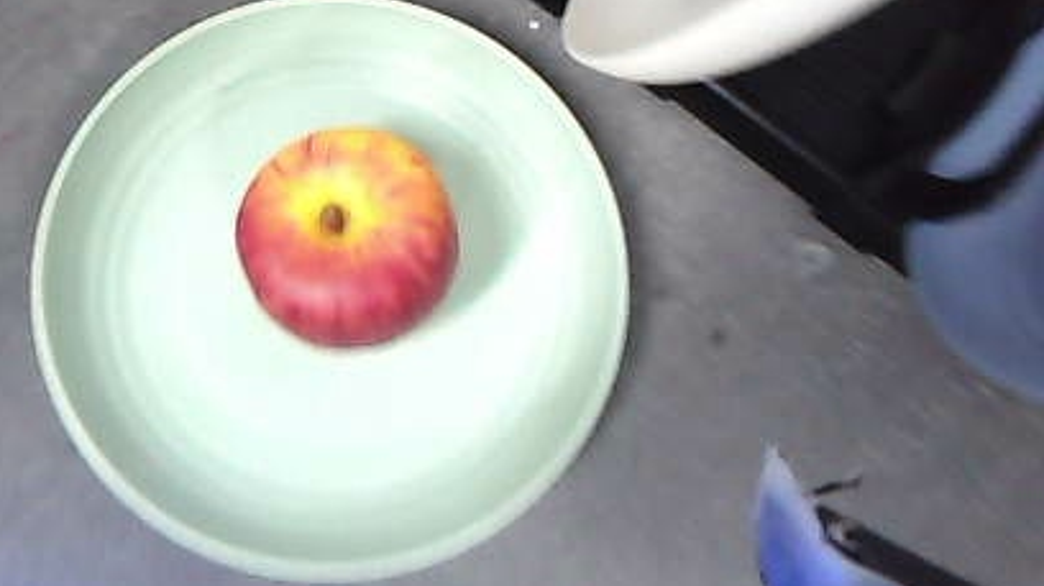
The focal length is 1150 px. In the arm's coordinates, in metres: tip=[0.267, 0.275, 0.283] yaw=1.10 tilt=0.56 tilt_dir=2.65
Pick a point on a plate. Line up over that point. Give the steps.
Plate: at (290, 459)
Going straight down, the gripper lands at: (353, 509)
Error right in the image ~ -0.022 m
Error up in the image ~ 0.017 m
Image right, in the arm's axes = (cos(yaw), sin(yaw)) = (cos(1.10), sin(1.10)) = (0.454, 0.891)
Image up, in the arm's axes = (-sin(yaw), cos(yaw)) = (-0.891, 0.454)
Move = error right * image right + error up * image up = -0.022 * (0.454, 0.891) + 0.017 * (-0.891, 0.454) = (-0.025, -0.012) m
Goal = tip + move = (0.267, 0.275) + (-0.025, -0.012) = (0.242, 0.263) m
Length of the move = sqrt((-0.025)**2 + (-0.012)**2) = 0.028 m
Lined up before the move (within 0.02 m)? 0.028 >= 0.02, so no
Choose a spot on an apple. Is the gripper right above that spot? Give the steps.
Apple: at (346, 231)
Going straight down, the gripper lands at: (353, 509)
Error right in the image ~ -0.003 m
Error up in the image ~ 0.081 m
Image right, in the arm's axes = (cos(yaw), sin(yaw)) = (cos(1.10), sin(1.10)) = (0.454, 0.891)
Image up, in the arm's axes = (-sin(yaw), cos(yaw)) = (-0.891, 0.454)
Move = error right * image right + error up * image up = -0.003 * (0.454, 0.891) + 0.081 * (-0.891, 0.454) = (-0.074, 0.034) m
Goal = tip + move = (0.267, 0.275) + (-0.074, 0.034) = (0.193, 0.309) m
Length of the move = sqrt((-0.074)**2 + 0.034**2) = 0.081 m
Lined up (within 0.02 m)? 0.081 >= 0.02, so no
